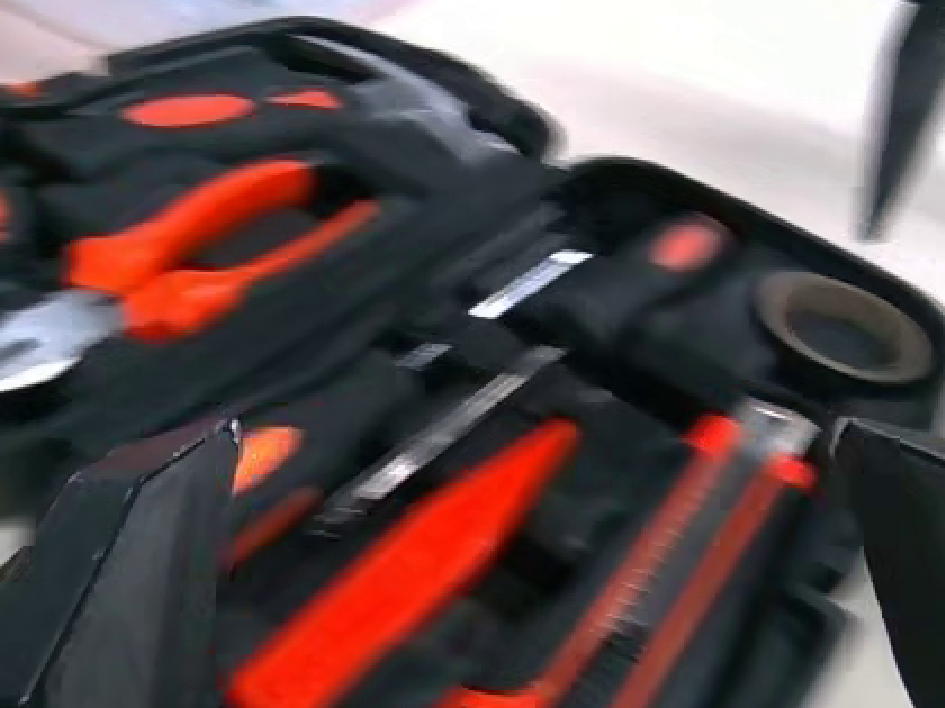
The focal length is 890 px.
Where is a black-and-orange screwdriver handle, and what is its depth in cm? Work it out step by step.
Pixel: (446, 542)
Endpoints: (376, 542), (439, 610)
Size in pixels = sqrt((439 - 376)^2 + (610 - 542)^2) = 93 px
Actual size ≈ 1.8 cm
Distance from the camera = focal length * actual size / size in pixels = 890 * 1.8 / 93 = 17.2 cm
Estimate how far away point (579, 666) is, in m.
0.168
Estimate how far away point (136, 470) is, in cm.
7.8
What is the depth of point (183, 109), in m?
0.272
